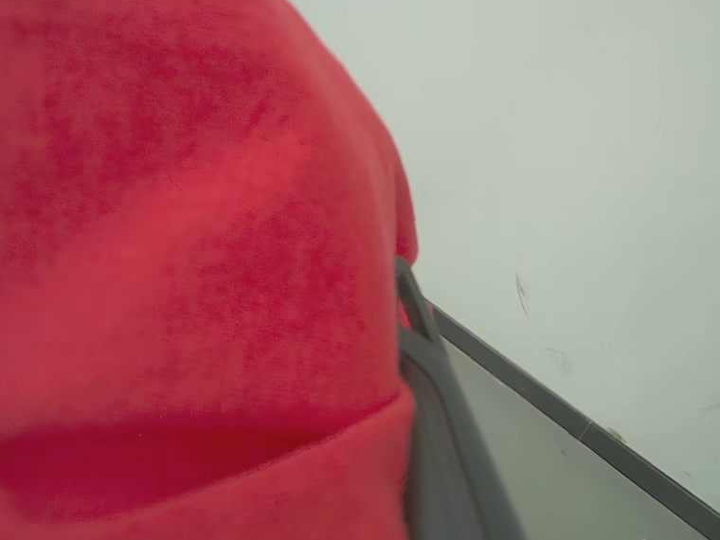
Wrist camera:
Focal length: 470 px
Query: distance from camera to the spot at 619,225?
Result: Around 0.499 metres.
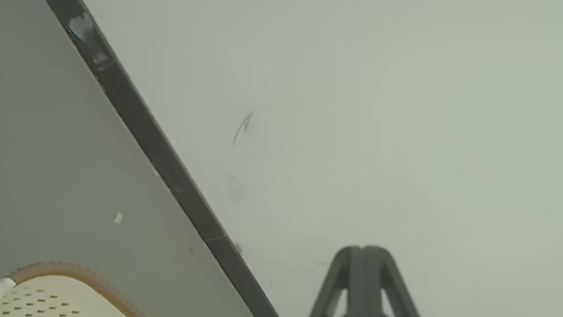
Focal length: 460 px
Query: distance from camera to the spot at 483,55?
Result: Around 0.502 metres.
